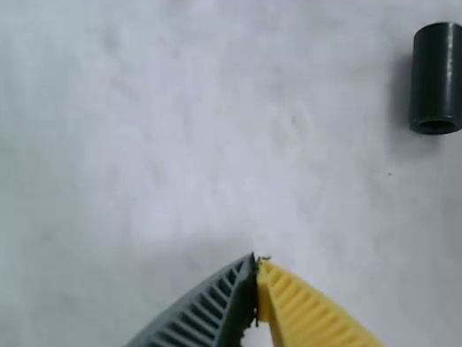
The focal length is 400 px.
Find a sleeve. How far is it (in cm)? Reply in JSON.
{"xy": [438, 78], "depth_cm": 13.2}
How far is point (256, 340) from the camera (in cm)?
13.7
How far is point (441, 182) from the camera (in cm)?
14.3
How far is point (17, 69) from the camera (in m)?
0.156
